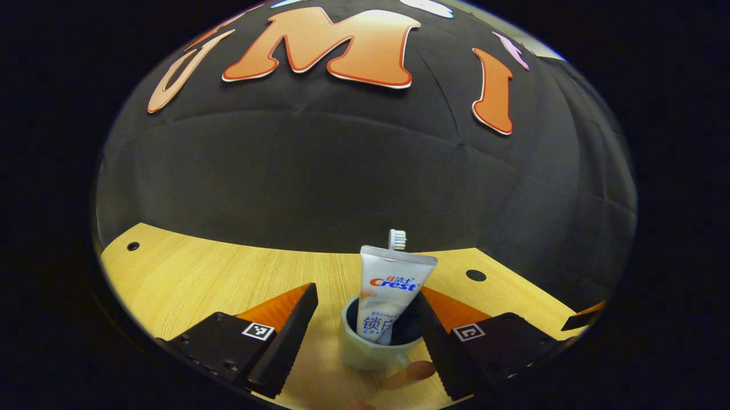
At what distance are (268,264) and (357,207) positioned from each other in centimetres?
23.5

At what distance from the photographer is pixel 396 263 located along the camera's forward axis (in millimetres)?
96

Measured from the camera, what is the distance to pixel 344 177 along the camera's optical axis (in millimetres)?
337

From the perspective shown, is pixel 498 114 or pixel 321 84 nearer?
pixel 321 84

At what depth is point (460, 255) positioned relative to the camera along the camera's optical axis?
0.48 m

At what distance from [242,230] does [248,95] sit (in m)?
0.32

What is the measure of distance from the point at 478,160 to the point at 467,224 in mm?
210

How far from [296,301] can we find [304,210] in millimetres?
258

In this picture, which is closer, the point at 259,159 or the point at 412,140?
the point at 259,159

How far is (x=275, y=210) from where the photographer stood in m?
0.33

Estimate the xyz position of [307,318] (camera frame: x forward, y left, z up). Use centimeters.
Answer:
(10.8, 4.2, -9.3)

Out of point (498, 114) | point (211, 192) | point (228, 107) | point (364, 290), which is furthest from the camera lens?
point (498, 114)

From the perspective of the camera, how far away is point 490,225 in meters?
0.51

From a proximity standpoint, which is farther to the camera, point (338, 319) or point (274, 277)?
point (274, 277)

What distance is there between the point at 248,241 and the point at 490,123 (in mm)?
673

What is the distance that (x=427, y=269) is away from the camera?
0.312 feet

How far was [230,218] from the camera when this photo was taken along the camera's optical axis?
0.32 m

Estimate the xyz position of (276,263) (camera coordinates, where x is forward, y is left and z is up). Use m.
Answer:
(0.342, 0.186, -0.134)

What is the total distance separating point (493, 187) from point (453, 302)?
18.99 inches

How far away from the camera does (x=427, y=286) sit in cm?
33.9

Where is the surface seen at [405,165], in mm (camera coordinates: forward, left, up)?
(353, -85, 99)

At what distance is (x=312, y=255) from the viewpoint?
396 mm

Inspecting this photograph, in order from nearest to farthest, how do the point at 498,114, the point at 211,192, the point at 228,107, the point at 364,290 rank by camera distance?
the point at 364,290 < the point at 228,107 < the point at 211,192 < the point at 498,114
